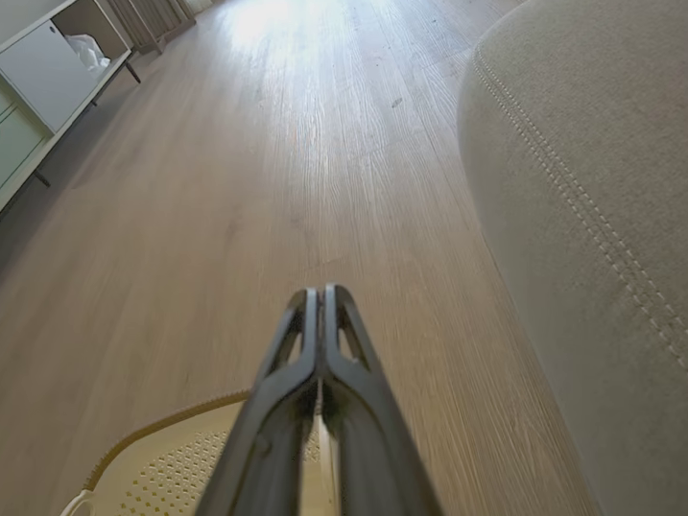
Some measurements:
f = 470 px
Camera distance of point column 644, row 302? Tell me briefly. Somewhere near 0.22 m.
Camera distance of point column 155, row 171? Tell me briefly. Somewhere near 1.42 m.
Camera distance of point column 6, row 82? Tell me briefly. Somewhere near 1.46 m.
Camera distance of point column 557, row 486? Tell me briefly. Somewhere near 0.47 m.
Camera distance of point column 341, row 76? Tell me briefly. Somewhere near 1.33 m.
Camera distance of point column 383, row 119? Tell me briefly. Somewhere near 1.07 m.
